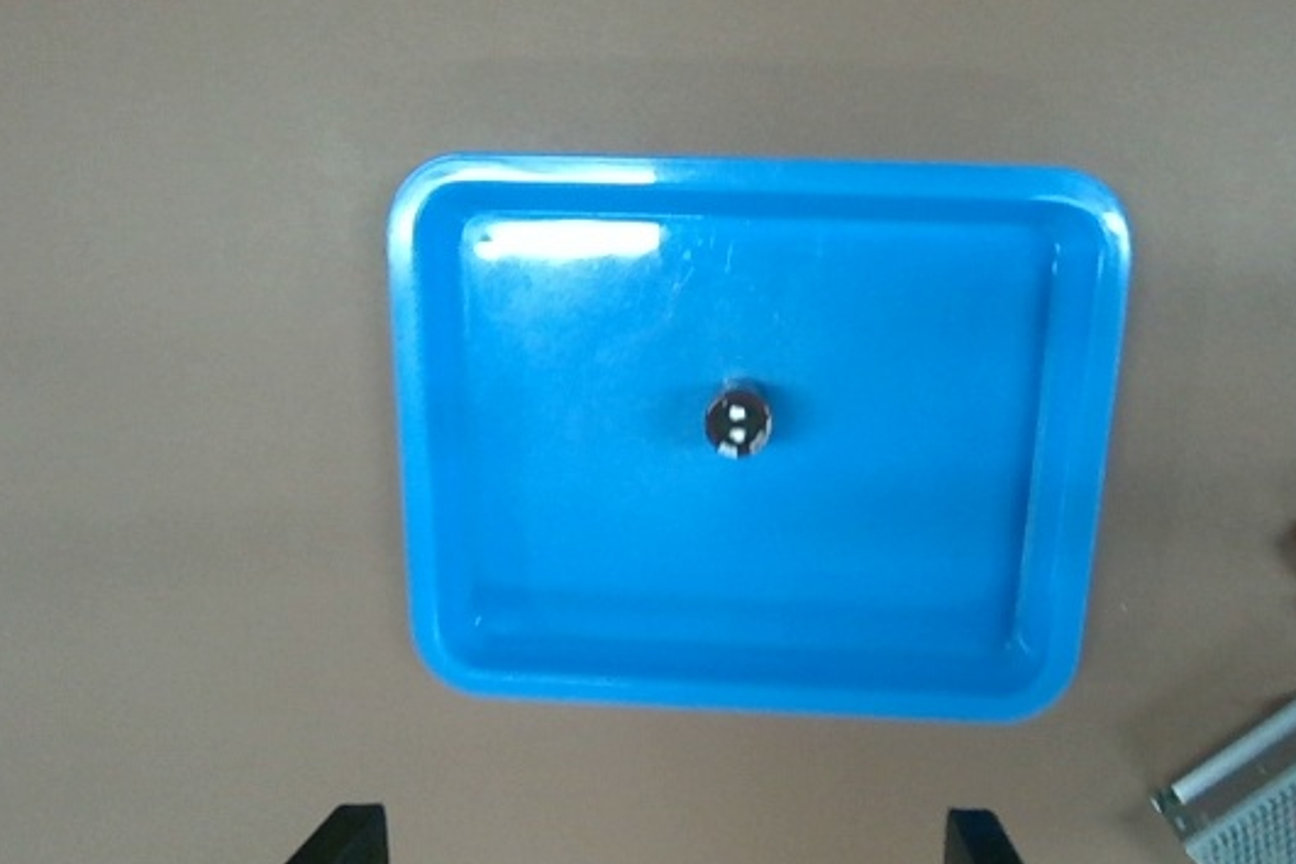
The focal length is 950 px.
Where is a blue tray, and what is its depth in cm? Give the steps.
Location: (501, 616)
Opposite edges: (399, 429), (1106, 446)
Size in the image = sqrt((1106 - 399)**2 + (446 - 429)**2) = 707 px
Real size ~ 33.7 cm
Depth = focal length * real size / size in the image = 950 * 33.7 / 707 = 45.3 cm
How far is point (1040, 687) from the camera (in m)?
0.470
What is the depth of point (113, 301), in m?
0.467
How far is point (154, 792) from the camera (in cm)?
53.8
